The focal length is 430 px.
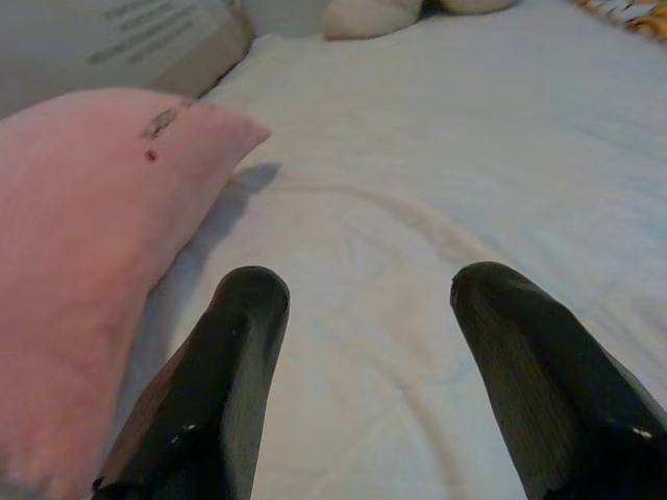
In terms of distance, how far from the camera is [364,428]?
261 mm

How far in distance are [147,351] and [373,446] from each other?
189 mm

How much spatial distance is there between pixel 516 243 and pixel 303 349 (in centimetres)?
19.9

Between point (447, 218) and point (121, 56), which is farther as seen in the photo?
point (121, 56)

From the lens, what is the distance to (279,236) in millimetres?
422

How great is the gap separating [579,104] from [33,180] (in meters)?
0.597

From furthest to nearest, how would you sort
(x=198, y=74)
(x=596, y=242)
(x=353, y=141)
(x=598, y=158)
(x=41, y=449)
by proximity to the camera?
1. (x=198, y=74)
2. (x=353, y=141)
3. (x=598, y=158)
4. (x=596, y=242)
5. (x=41, y=449)

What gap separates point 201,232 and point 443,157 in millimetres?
284

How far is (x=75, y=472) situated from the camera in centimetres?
22.7

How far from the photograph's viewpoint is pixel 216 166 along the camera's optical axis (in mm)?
413

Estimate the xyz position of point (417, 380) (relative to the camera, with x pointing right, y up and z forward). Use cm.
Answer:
(5.2, -8.2, 27.7)

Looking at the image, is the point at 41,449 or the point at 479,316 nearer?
the point at 479,316

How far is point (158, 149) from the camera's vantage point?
1.162ft

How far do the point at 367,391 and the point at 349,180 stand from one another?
0.270 metres

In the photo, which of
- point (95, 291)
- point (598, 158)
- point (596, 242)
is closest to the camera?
point (95, 291)

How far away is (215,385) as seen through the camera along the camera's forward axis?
6.1 cm

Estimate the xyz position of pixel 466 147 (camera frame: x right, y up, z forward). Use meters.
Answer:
(0.154, 0.126, 0.509)

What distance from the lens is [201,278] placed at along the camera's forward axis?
1.281ft

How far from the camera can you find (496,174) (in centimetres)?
45.1

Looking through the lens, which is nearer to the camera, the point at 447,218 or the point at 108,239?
the point at 108,239

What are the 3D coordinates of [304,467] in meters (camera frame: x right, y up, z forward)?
(-0.019, -0.126, 0.253)

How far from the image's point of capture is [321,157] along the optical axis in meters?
0.545

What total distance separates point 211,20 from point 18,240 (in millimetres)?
841
